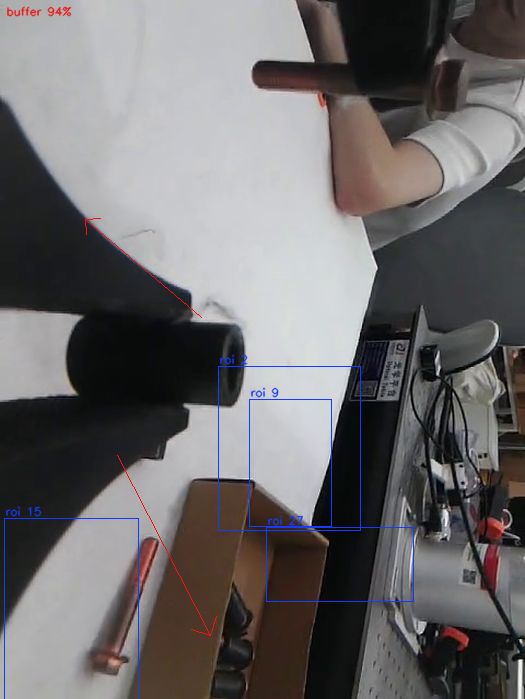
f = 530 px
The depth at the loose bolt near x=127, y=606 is 295 mm.
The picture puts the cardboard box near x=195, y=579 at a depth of 324 mm.
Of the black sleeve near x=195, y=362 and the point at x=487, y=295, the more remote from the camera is the point at x=487, y=295.
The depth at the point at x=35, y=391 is 257 mm.
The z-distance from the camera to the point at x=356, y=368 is 752 mm.
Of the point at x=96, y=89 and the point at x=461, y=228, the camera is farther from the point at x=461, y=228.
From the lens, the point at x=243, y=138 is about 451 mm away.
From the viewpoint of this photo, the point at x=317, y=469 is 557 mm away.
